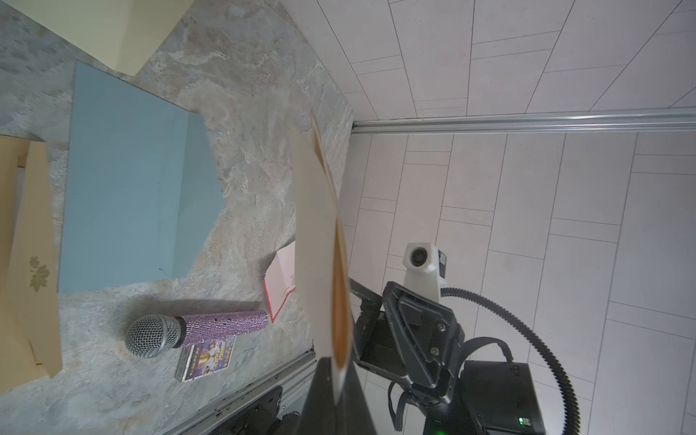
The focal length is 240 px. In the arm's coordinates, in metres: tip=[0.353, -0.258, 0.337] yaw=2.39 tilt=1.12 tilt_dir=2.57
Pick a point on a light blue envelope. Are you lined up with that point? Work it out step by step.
Light blue envelope: pixel (143, 195)
Going straight down, the gripper lands at: (36, 240)
Error right in the image ≈ 0.094 m
Error up in the image ≈ 0.024 m
Image right, in the arm's axes = (cos(yaw), sin(yaw)) = (cos(2.39), sin(2.39)) = (-0.731, 0.683)
Image up, in the arm's axes = (-sin(yaw), cos(yaw)) = (-0.683, -0.731)
Move = error right * image right + error up * image up = 0.094 * (-0.731, 0.683) + 0.024 * (-0.683, -0.731) = (-0.085, 0.047) m
Goal = tip + move = (0.353, -0.258) + (-0.085, 0.047) = (0.268, -0.211) m
Length of the move = sqrt((-0.085)^2 + 0.047^2) = 0.097 m
Lined up (within 0.02 m)? 0.097 >= 0.02, so no
